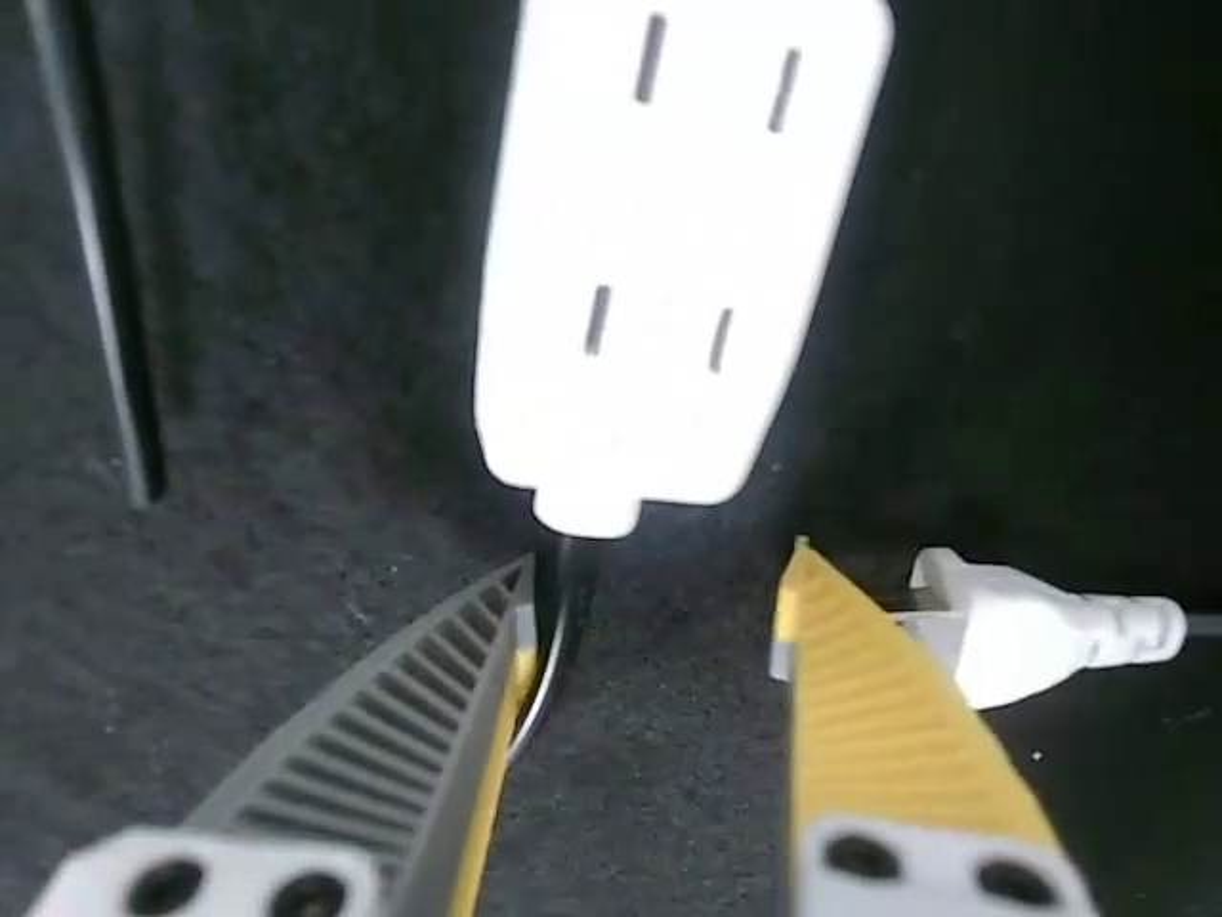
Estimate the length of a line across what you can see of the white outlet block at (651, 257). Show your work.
Physical span: about 3.2 cm
Edge pixels: (487, 234), (821, 282)
Span in pixels = sqrt((821 - 487)^2 + (282 - 234)^2) = 337 px
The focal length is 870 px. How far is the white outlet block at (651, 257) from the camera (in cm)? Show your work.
Depth = focal length * physical span / span in pixels = 870 * 3.2 / 337 = 8.3 cm
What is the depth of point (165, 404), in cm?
10.5
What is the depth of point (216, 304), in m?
0.099
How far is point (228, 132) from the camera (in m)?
0.090
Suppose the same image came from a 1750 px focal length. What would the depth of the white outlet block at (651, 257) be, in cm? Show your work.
Depth = focal length * physical span / span in pixels = 1750 * 3.2 / 337 = 16.6 cm
